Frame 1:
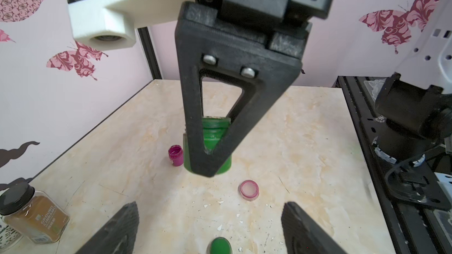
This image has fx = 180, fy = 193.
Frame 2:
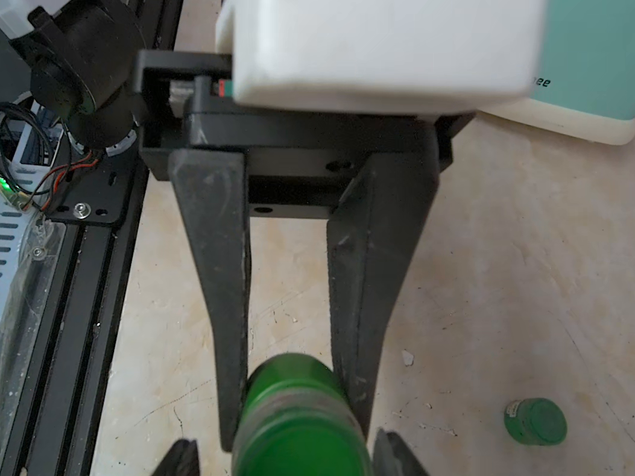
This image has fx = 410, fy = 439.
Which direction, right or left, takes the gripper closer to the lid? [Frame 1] left
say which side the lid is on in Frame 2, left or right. right
